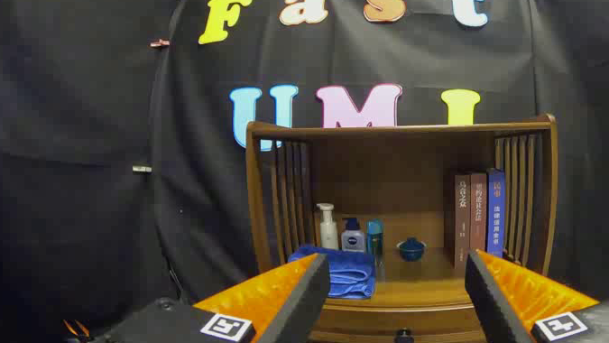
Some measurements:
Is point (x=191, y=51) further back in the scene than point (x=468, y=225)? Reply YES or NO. YES
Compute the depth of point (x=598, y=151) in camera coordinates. 25.5 inches
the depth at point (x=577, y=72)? 28.6 inches
